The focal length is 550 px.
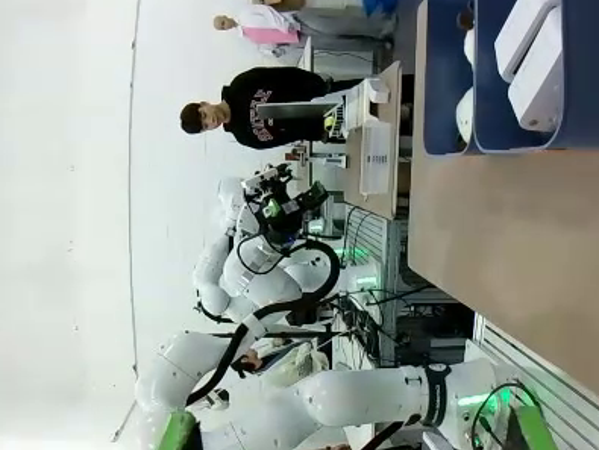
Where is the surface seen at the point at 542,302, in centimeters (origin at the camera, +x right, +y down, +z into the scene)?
(29.1, 9.0, 61.2)

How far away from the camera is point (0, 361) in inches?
176.26

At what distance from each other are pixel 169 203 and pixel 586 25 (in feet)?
14.832

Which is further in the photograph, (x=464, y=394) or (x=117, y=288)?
(x=117, y=288)

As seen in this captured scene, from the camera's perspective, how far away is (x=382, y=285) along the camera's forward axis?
7.230 ft

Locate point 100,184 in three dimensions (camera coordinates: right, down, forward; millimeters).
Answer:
(-1723, -374, 4573)

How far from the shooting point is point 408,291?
220.7cm

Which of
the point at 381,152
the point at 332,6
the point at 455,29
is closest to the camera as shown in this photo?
the point at 455,29

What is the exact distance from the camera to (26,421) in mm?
4361

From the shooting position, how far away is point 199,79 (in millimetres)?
4649

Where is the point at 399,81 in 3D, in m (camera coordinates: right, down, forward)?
(0.390, -0.576, 2.114)

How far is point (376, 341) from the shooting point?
2211 mm

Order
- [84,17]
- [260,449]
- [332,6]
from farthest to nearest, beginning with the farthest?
[332,6] > [84,17] > [260,449]

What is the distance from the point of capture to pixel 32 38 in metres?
4.217

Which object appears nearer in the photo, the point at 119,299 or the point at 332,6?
the point at 119,299

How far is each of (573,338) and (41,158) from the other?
15.338 ft

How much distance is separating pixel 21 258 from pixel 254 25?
10.455ft

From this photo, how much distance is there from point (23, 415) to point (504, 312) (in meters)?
4.956

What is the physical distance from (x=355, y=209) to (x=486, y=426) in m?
1.940

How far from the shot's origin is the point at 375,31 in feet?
21.883

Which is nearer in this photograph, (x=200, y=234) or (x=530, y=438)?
(x=530, y=438)

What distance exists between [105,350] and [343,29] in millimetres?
4667

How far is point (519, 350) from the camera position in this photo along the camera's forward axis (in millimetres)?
972
